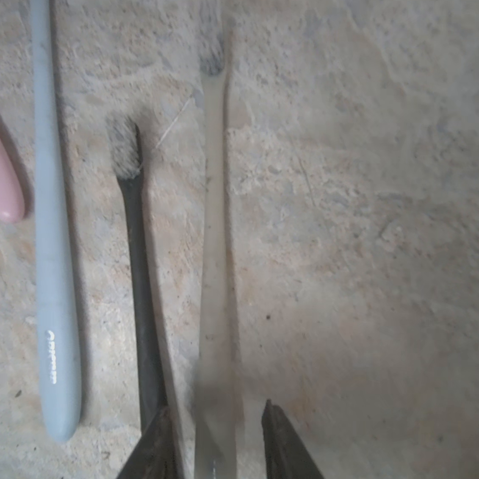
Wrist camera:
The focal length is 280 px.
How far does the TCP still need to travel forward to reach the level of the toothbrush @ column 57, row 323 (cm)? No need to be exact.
roughly 3 centimetres

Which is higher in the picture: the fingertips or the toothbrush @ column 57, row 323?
the toothbrush @ column 57, row 323

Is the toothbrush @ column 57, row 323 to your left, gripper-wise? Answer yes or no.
yes

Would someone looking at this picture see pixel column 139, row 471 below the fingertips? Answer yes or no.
yes

